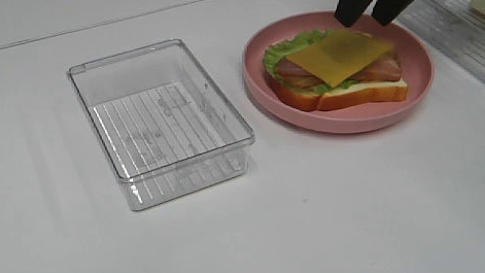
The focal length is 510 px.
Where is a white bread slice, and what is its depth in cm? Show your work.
Location: (364, 93)
Opposite edges: (319, 100), (407, 88)
Span in the image = sqrt((407 - 319)**2 + (100 - 88)**2) = 89 px
Physical span ~ 9.6 cm
Distance = focal length * physical span / span in the image = 510 * 9.6 / 89 = 55.0 cm
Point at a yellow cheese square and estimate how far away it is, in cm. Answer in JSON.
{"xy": [345, 52], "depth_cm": 57.4}
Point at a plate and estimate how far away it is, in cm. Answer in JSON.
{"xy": [369, 116], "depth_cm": 54.8}
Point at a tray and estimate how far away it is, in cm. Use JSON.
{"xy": [174, 139], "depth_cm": 54.2}
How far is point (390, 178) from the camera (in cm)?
49.3
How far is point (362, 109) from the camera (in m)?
0.556
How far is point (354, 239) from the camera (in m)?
0.447
